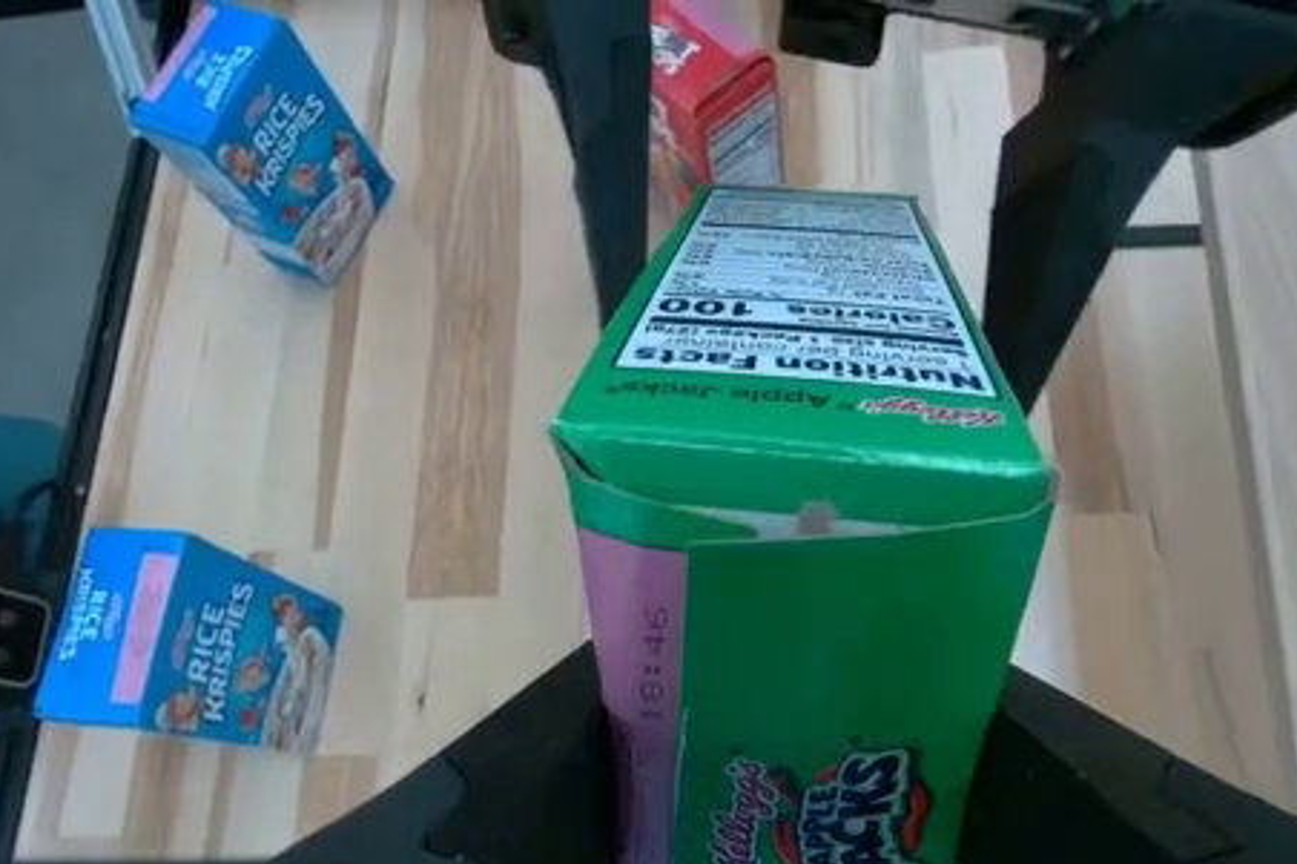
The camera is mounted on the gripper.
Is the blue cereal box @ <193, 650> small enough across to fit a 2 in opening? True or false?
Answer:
False.
